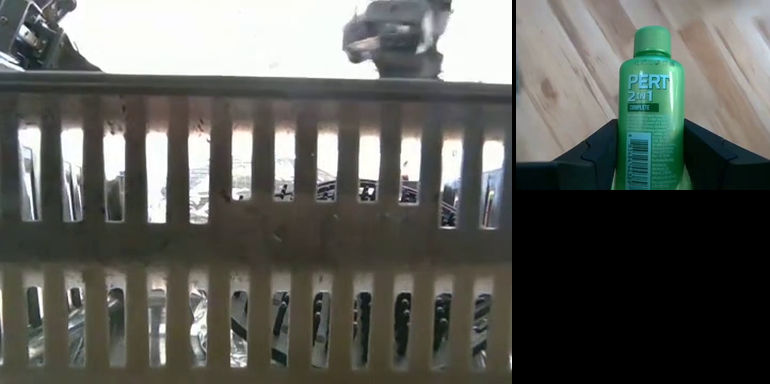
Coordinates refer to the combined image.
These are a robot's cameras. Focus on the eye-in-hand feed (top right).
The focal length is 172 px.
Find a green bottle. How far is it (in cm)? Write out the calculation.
Pixel: (651, 105)
Endpoints: (619, 107), (684, 109)
Size in the image = √((684 - 619)² + (109 - 107)²) = 65 px
Real size ≈ 3.3 cm
Depth = focal length · real size / size in the image = 172 · 3.3 / 65 = 8.7 cm
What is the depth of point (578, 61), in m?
0.239
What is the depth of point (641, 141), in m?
0.081
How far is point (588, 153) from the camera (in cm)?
6.2
